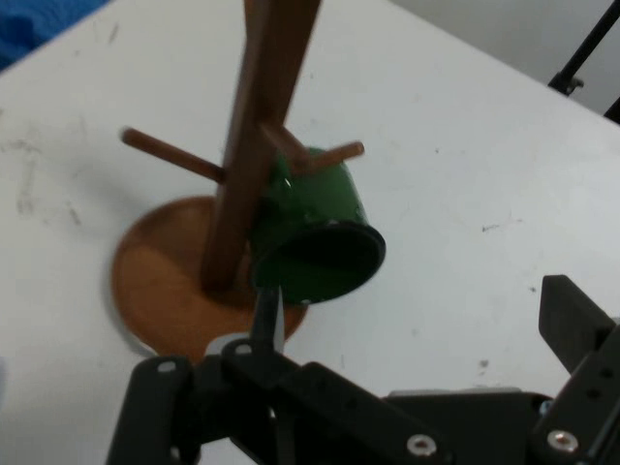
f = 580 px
which nearer point (578,17) or point (64,174) - Point (64,174).
proximity winner point (158,60) vs point (142,409) - Point (142,409).
depth of point (186,54) - 55.9 centimeters.
